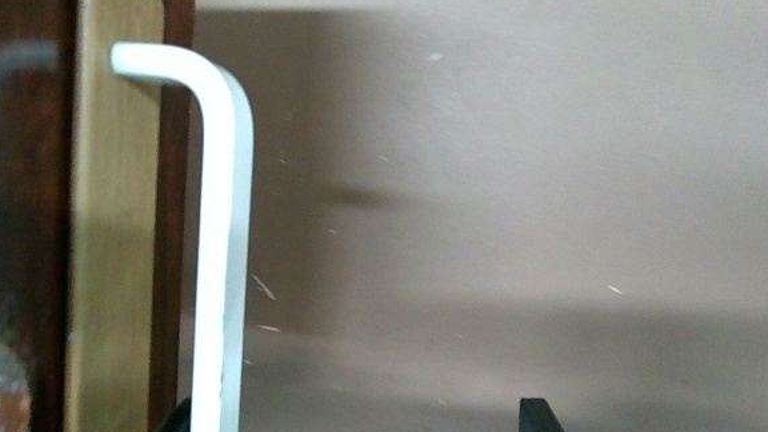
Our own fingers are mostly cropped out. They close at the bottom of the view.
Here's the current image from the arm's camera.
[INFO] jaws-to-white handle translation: 4 cm to the left; 10 cm up; 4 cm back.
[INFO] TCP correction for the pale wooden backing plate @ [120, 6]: 6 cm to the left; 12 cm up.
